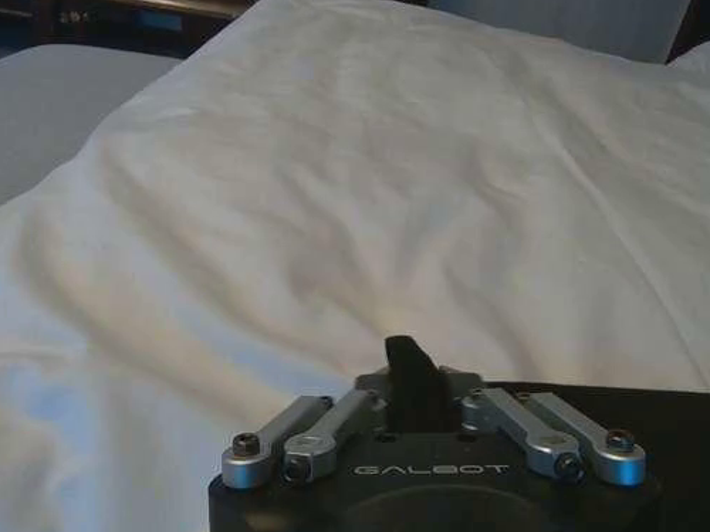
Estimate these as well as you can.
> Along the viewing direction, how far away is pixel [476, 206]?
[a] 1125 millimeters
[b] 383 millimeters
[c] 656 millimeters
[b]
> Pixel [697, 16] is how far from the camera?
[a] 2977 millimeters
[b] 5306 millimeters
[a]
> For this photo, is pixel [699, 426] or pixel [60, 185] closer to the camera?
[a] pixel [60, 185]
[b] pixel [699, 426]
[b]
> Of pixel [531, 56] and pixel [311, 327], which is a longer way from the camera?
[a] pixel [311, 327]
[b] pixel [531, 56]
[b]
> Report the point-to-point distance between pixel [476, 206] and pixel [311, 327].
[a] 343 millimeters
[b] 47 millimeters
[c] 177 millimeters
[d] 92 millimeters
[c]
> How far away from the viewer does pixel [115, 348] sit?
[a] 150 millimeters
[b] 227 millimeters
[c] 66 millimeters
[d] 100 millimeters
[b]
